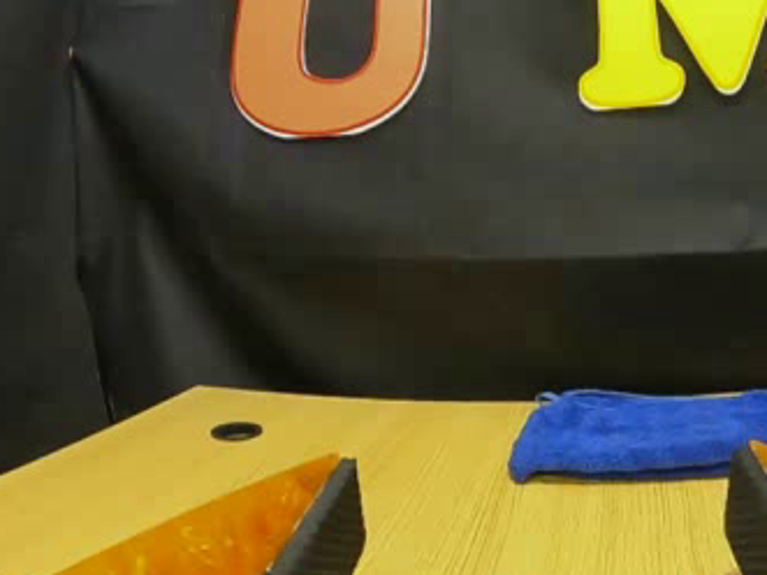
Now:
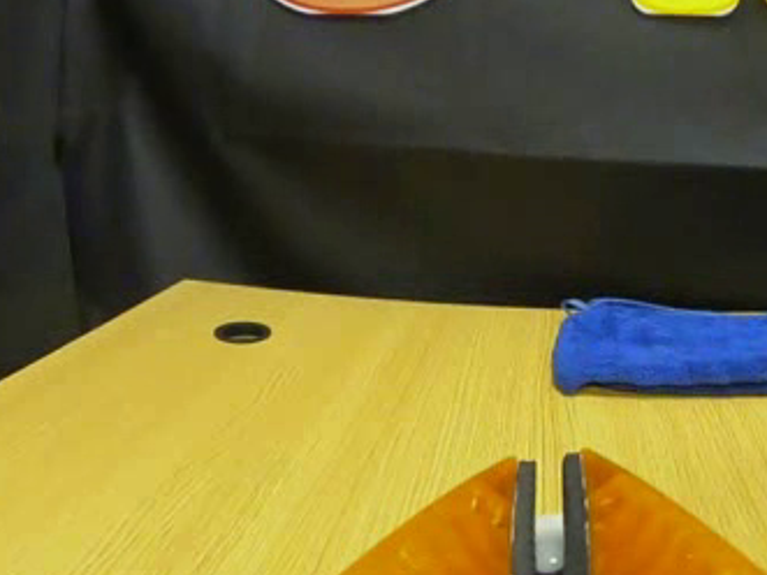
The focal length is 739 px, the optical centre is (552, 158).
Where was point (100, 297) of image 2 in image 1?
[128, 405]
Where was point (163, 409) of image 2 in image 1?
[151, 494]
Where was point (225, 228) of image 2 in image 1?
[236, 341]
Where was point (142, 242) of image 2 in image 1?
[164, 355]
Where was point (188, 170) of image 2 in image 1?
[199, 289]
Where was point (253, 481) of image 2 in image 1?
hidden
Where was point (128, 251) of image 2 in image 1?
[152, 364]
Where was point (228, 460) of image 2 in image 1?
hidden
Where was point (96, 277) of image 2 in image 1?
[125, 387]
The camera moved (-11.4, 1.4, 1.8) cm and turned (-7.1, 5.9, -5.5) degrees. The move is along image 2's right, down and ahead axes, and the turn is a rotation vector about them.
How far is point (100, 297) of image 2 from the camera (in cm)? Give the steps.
In image 1: (128, 405)
Lens distortion: too large to triangulate
Depth ~ 77.2 cm
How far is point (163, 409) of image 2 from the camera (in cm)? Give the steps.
In image 1: (151, 494)
Lens distortion: too large to triangulate
Depth ~ 43.2 cm
